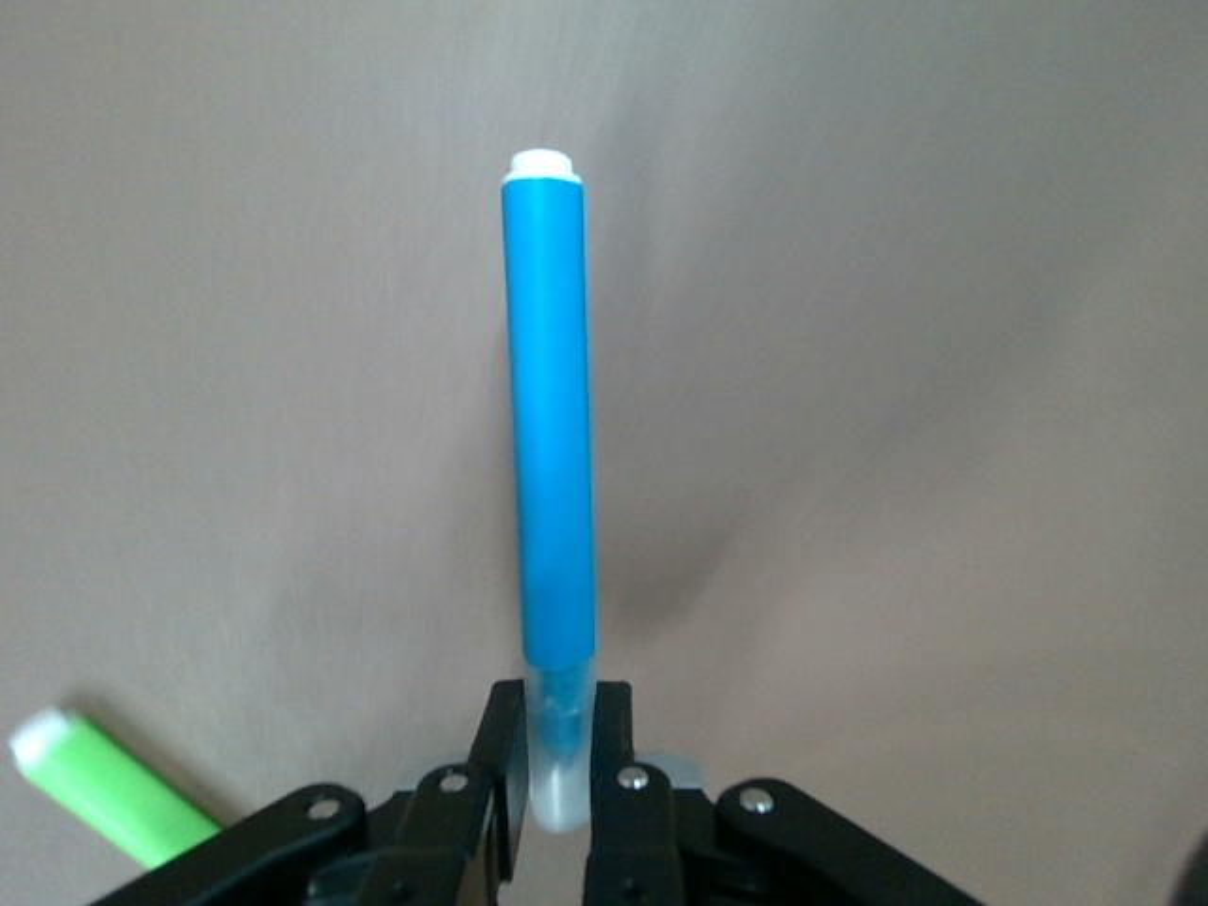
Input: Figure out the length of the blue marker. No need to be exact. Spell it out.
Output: one hundred thirty-one millimetres
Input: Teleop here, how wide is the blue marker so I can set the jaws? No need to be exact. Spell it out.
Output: fourteen millimetres
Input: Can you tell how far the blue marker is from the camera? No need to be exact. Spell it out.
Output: one hundred twenty-seven millimetres
